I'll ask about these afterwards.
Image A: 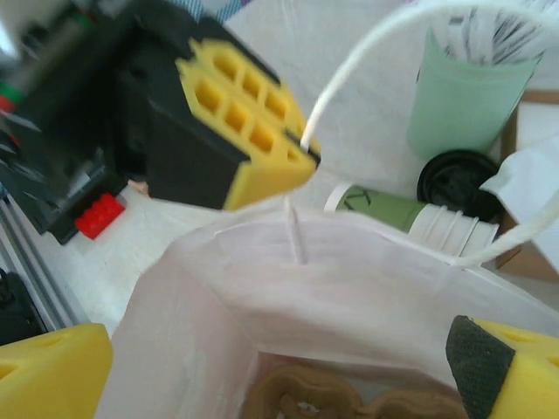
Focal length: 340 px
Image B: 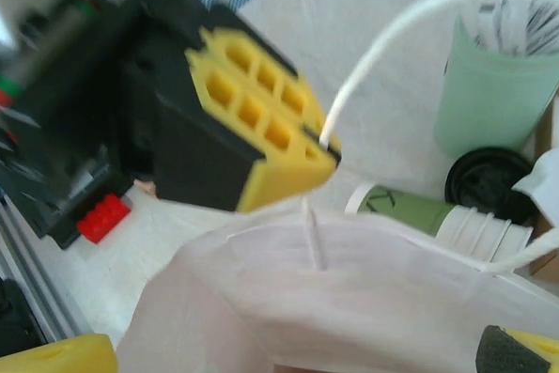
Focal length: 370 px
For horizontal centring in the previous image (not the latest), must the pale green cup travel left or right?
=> Left
